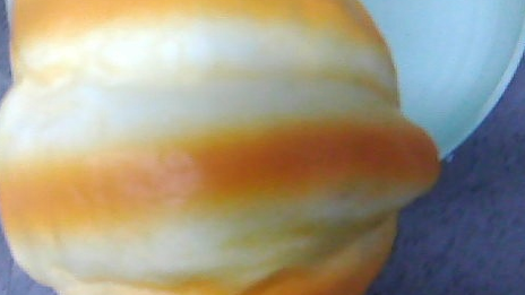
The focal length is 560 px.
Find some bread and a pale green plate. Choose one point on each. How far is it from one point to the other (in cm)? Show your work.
Bread: pixel (208, 159), depth: about 7.1 cm
Pale green plate: pixel (455, 24), depth: about 22.4 cm
Difference across the image: about 12.2 cm
Depth difference = 22.4 - 7.1 = 15.3 cm
Straight-line distance = sqrt(difference across the image^2 + depth difference^2) = sqrt(12.2^2 + 15.3^2) = 19.6 cm
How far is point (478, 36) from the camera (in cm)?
21.7
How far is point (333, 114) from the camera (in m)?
0.077
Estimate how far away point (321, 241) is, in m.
0.078
